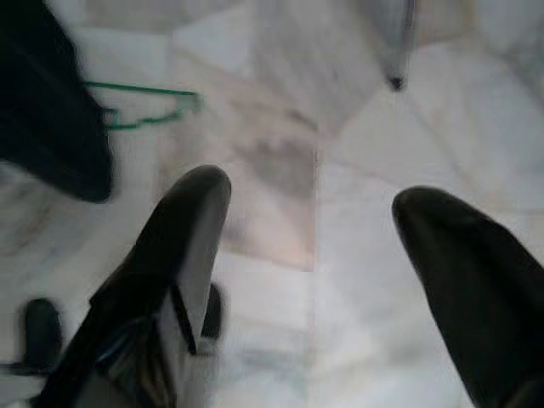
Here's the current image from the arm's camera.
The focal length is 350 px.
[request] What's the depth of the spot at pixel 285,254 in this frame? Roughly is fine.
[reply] 658 mm
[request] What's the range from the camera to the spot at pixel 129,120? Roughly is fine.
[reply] 675 mm
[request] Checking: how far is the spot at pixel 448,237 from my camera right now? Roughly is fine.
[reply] 75 mm
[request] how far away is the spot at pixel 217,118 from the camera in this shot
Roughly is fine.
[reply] 676 mm
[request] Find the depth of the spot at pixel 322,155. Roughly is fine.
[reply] 688 mm
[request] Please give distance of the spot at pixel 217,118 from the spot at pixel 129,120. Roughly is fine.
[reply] 173 mm
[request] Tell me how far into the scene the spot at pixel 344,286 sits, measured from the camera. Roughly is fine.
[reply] 664 mm
